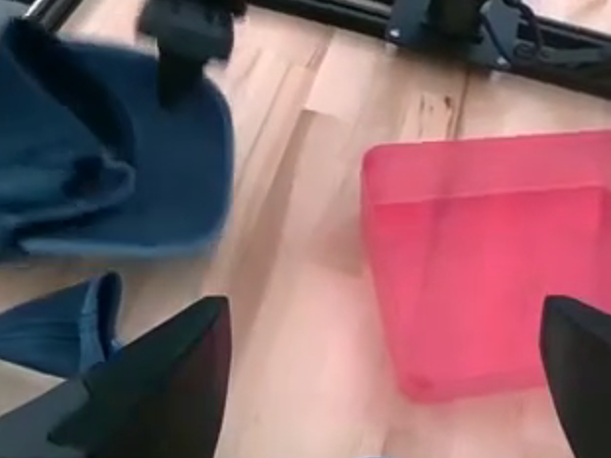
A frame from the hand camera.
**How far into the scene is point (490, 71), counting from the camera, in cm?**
62.9 cm

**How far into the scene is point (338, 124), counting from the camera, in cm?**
57.7 cm

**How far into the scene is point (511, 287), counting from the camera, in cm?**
50.1 cm

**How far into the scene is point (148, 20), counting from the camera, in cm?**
37.0 cm

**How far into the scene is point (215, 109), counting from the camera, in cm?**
50.0 cm

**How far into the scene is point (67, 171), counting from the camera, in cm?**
49.4 cm

